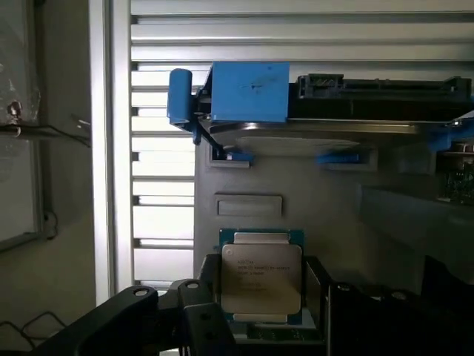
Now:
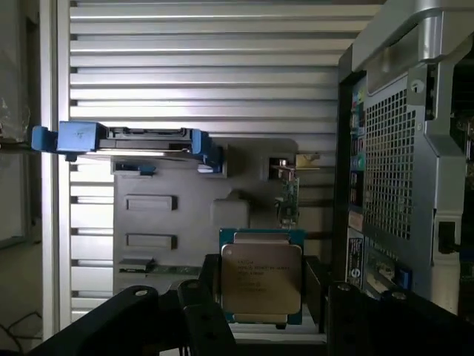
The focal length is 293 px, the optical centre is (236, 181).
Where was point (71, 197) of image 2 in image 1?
[133, 197]
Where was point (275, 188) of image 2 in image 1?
[422, 185]
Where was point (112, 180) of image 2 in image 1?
[192, 174]
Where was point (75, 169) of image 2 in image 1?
[137, 158]
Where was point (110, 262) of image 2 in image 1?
hidden
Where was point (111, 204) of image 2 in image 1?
[190, 206]
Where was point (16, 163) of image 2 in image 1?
[26, 152]
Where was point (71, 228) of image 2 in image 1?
[133, 239]
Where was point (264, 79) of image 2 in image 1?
[406, 34]
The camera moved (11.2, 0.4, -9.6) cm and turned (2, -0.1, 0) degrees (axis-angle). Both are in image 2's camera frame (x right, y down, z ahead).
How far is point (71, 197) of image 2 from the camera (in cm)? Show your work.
Match in image 1: (133, 197)
Lens distortion: small
Corrected for the turn = (133, 197) rotated by (-2, 0.1, 0) degrees = (133, 207)
Disparity in x = 133 - 71 = 62 px
Pixels from centre = 133 - 236 = -103 px
Depth = (focal length * move right - pixels from centre * move ahead) / disparity = (293 * 11.2 - (-103) * (-9.6)) / 62 = (3281.6 - 988.8) / 62 = 2292.8 / 62 = 37.0 cm
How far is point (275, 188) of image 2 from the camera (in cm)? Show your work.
Match in image 1: (422, 185)
Lens distortion: small
Corrected for the turn = (422, 185) rotated by (-2, 0.1, 0) degrees = (423, 195)
Disparity in x = 423 - 275 = 148 px
Pixels from centre = 423 - 236 = 187 px
Depth = (focal length * move right - pixels from centre * move ahead) / disparity = (293 * 11.2 - 187 * (-9.6)) / 148 = (3281.6 - (-1795.2)) / 148 = 5076.8 / 148 = 34.3 cm
